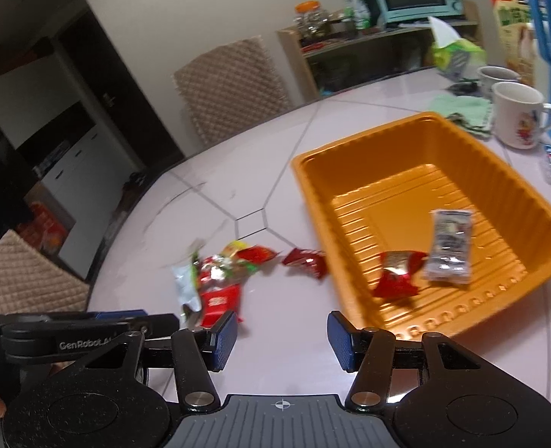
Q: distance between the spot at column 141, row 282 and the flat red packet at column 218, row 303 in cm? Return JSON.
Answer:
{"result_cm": 21.0}
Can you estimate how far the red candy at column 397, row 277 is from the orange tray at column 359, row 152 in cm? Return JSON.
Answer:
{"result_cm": 18.4}
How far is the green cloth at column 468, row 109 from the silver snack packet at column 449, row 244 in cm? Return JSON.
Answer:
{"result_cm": 30.1}
